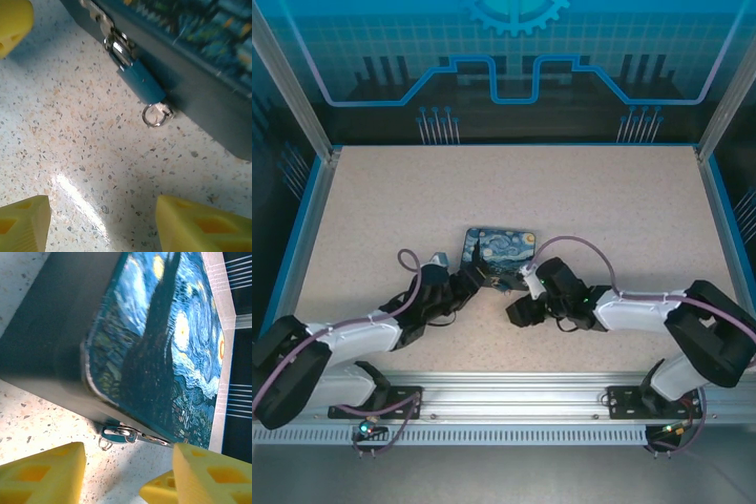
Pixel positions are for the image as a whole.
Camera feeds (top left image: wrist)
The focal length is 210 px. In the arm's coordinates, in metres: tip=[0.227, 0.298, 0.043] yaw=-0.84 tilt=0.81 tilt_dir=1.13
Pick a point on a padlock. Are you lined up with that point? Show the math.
Padlock: at (138, 79)
Going straight down, the gripper lands at: (125, 200)
Offset right in the image ≈ 0.020 m
Offset up in the image ≈ 0.060 m
Image right, in the arm's axes = (cos(yaw), sin(yaw)) = (cos(-0.84), sin(-0.84)) = (0.667, -0.745)
Image up, in the arm's axes = (-sin(yaw), cos(yaw)) = (0.745, 0.667)
Move = offset right × image right + offset up × image up = 0.020 × (0.667, -0.745) + 0.060 × (0.745, 0.667) = (0.058, 0.025) m
New position = tip + move = (0.227, 0.298) + (0.058, 0.025) = (0.285, 0.323) m
Distance to move = √(0.058² + 0.025²) = 0.063 m
Lined up (within 0.02 m)? 0.063 ≥ 0.02, so no
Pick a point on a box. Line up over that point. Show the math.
Box: at (204, 90)
Going straight down, the gripper lands at: (125, 200)
Offset right in the image ≈ 0.045 m
Offset up in the image ≈ 0.036 m
Image right, in the arm's axes = (cos(yaw), sin(yaw)) = (cos(-0.84), sin(-0.84)) = (0.667, -0.745)
Image up, in the arm's axes = (-sin(yaw), cos(yaw)) = (0.745, 0.667)
Move = offset right × image right + offset up × image up = 0.045 × (0.667, -0.745) + 0.036 × (0.745, 0.667) = (0.057, -0.010) m
New position = tip + move = (0.227, 0.298) + (0.057, -0.010) = (0.284, 0.288) m
Distance to move = √(0.057² + (-0.010)²) = 0.058 m
Lined up to begin with (within 0.02 m)? 0.058 ≥ 0.02, so no
